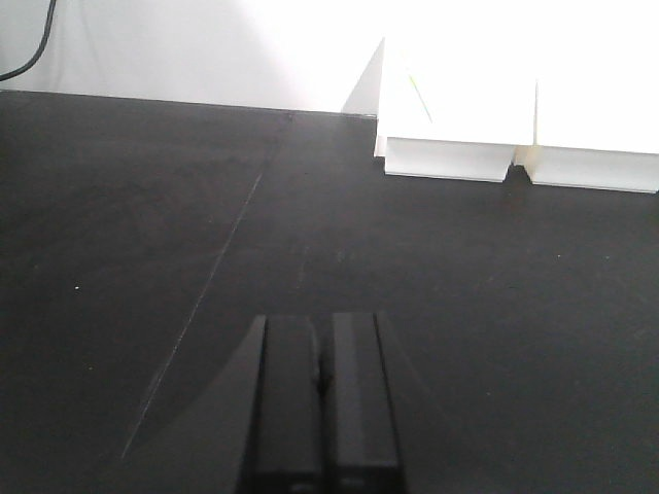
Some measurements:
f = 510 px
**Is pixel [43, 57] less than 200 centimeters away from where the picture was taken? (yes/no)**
yes

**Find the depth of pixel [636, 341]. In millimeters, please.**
Roughly 351 millimeters from the viewpoint.

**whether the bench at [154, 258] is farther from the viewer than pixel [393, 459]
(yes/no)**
yes

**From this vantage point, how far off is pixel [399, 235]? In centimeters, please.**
Maybe 46.0 centimeters.

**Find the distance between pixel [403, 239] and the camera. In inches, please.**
Roughly 17.8 inches.

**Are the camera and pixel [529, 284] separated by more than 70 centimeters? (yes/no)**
no

